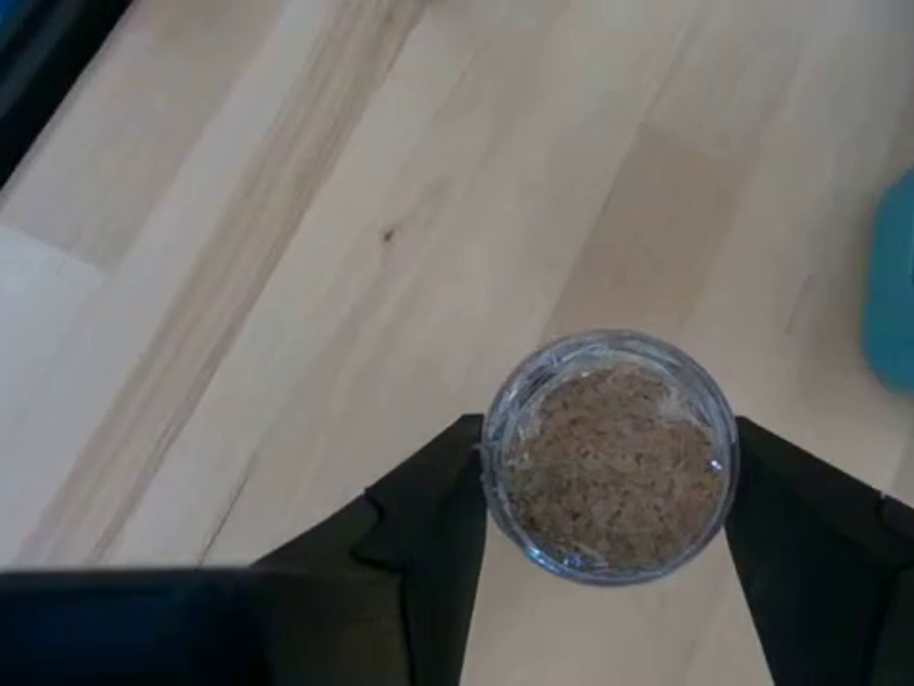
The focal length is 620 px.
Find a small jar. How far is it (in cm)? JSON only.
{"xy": [610, 441], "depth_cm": 8.6}
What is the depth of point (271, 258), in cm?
21.6
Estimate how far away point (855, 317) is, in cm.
23.6
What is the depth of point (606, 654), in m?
0.208
